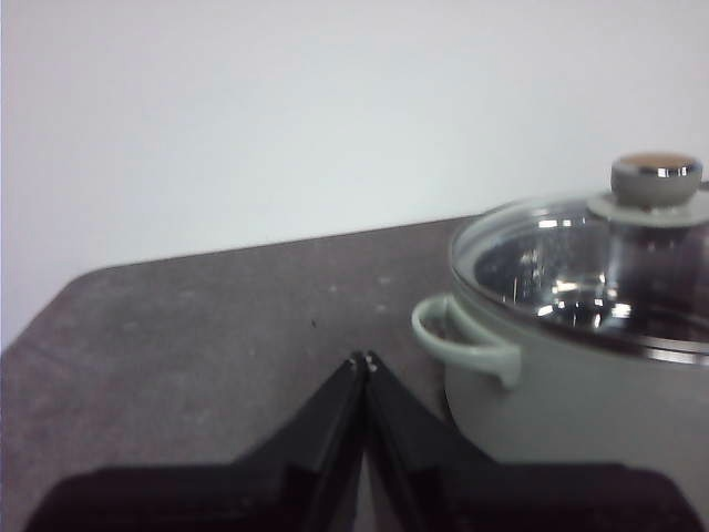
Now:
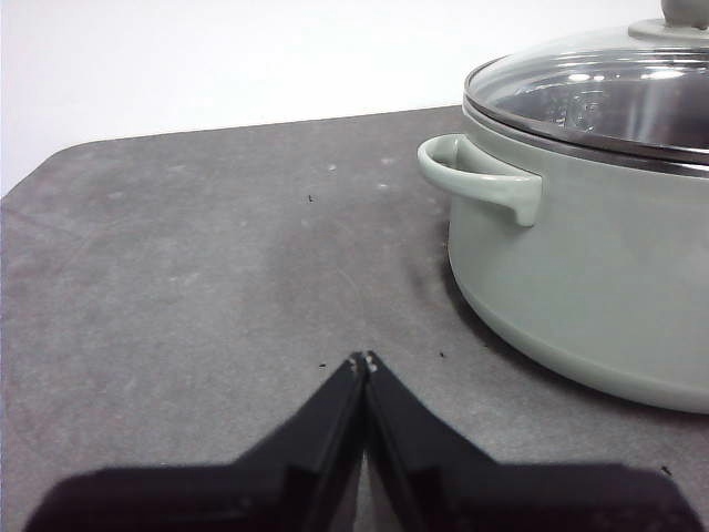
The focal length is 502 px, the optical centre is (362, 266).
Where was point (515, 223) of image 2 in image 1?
[501, 387]
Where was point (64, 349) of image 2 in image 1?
hidden
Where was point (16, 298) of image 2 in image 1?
[37, 443]
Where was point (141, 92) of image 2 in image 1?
[155, 220]
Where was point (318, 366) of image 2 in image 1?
hidden
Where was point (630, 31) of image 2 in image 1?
[588, 211]
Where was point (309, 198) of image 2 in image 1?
[313, 324]
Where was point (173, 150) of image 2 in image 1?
[183, 273]
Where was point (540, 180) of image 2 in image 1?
[519, 352]
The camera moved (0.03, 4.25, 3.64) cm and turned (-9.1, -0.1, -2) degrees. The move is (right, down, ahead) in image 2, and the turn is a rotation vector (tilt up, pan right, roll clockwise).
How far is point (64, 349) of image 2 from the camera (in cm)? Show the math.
Same point in image 1: hidden, so can't triangulate
Depth by eye: about 33.0 cm
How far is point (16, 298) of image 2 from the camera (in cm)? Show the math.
Same point in image 1: (37, 443)
Lens distortion: small
Corrected for the turn = (37, 443) rotated by (9.1, 0.1, 2) degrees = (47, 347)
Parallax in y = 347 - 298 = 49 px
Pixels from centre = 347 - 266 = 81 px
Depth = (focal length * move down - pixels from centre * move ahead) / parallax = (502 * 4.25 - 81 * 3.64) / 49 = (2133.5 - 294.84) / 49 = 1838.66 / 49 = 37.5 cm
